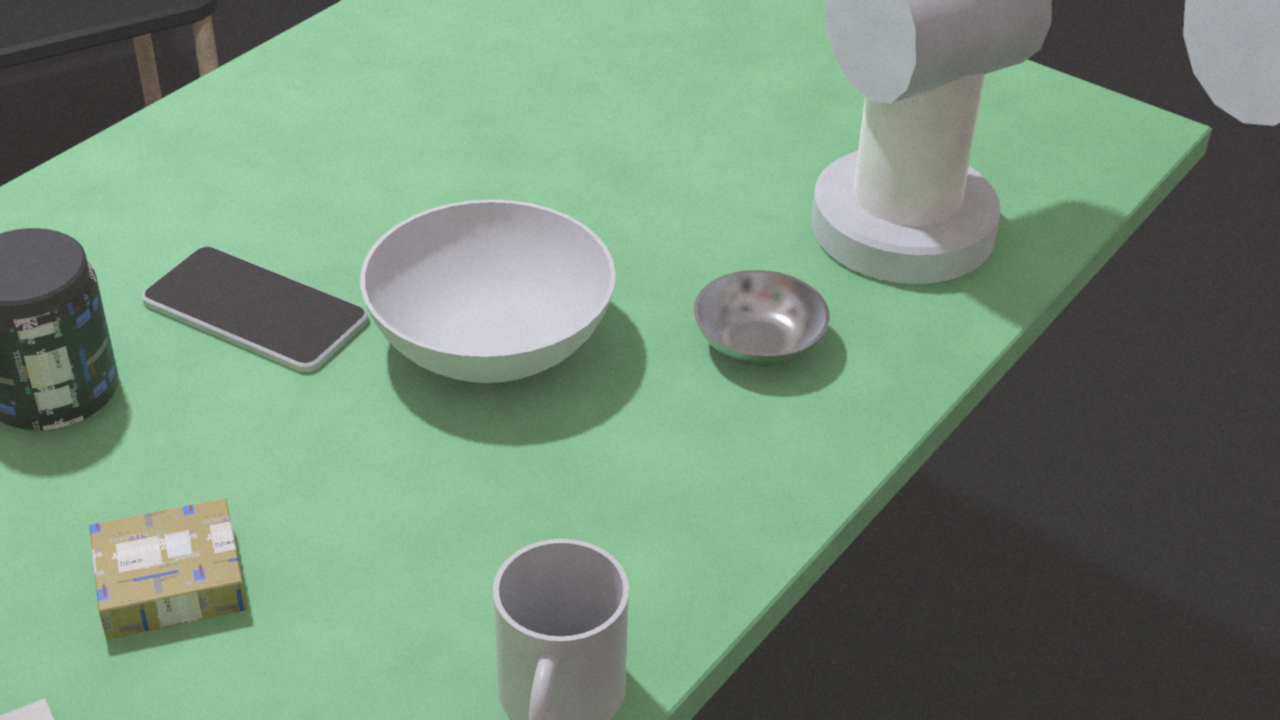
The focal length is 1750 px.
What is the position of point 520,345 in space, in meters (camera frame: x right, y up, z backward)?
(-0.085, 0.010, -1.240)

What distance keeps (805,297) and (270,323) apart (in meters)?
0.383

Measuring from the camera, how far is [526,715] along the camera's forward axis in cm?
98.2

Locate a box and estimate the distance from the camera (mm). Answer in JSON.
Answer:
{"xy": [166, 568], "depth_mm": 1042}

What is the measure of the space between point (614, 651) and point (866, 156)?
49.4 cm

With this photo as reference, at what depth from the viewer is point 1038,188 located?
1.411m

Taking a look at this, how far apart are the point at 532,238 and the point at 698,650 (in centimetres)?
37.5

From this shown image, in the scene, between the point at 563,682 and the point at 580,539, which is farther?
the point at 580,539

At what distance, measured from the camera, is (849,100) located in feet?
4.935

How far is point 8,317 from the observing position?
1.100m

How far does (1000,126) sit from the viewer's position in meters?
1.479

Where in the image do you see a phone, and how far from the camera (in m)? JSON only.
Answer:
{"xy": [256, 308], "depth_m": 1.257}

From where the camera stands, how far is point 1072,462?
2.432 meters

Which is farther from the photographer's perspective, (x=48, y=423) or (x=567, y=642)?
(x=48, y=423)

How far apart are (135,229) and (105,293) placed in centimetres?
7.9

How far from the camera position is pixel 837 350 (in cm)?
125.1

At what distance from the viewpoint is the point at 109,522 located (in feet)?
3.506

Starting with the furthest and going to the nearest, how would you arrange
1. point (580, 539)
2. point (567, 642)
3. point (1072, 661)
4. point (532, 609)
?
point (1072, 661) > point (580, 539) > point (532, 609) > point (567, 642)

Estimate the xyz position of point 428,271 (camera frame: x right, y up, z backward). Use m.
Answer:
(-0.154, 0.064, -1.270)
